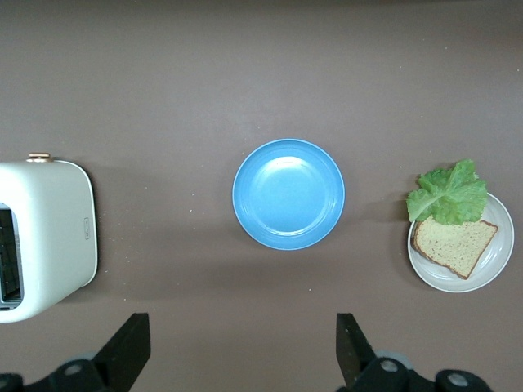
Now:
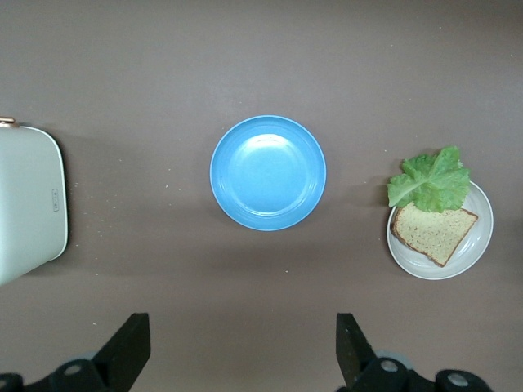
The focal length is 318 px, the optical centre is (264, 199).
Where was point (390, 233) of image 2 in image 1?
[411, 248]
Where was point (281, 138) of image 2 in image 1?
[299, 160]
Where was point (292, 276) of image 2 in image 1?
[315, 294]
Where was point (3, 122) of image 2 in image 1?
[40, 158]
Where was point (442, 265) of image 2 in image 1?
[465, 277]
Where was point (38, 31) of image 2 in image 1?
[71, 73]
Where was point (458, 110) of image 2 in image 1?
[469, 124]
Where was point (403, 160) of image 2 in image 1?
[419, 175]
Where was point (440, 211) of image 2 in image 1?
[460, 223]
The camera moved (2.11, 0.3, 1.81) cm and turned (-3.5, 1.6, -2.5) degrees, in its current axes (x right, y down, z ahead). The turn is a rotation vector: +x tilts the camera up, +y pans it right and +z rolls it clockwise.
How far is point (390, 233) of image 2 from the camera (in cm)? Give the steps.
In image 1: (411, 248)
Lens distortion: small
Without the rotation = (411, 248) rotated by (3.5, -1.6, 2.5) degrees = (397, 234)
Parallax in x = 397 - 390 = 7 px, too small to triangulate
Estimated depth ≈ 58.4 cm
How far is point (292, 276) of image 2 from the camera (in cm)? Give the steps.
In image 1: (315, 294)
Lens distortion: small
Without the rotation = (315, 294) rotated by (3.5, -1.6, 2.5) degrees = (301, 275)
Parallax in x = 301 - 292 = 9 px, too small to triangulate
Estimated depth ≈ 60.1 cm
